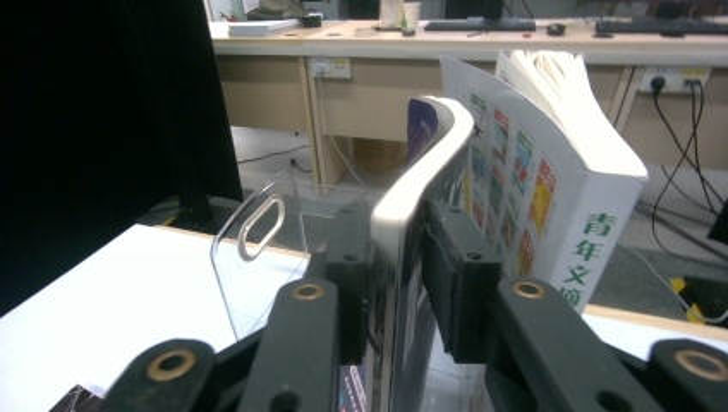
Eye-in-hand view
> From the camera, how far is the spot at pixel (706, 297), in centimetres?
121.6 cm from the camera.
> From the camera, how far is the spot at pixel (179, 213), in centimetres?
165.4 cm from the camera.
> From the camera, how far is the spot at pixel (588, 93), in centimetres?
17.8 cm from the camera.
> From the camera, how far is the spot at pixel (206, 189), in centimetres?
162.5 cm from the camera.
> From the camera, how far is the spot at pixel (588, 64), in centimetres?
125.6 cm from the camera.
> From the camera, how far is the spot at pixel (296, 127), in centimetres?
176.7 cm from the camera.
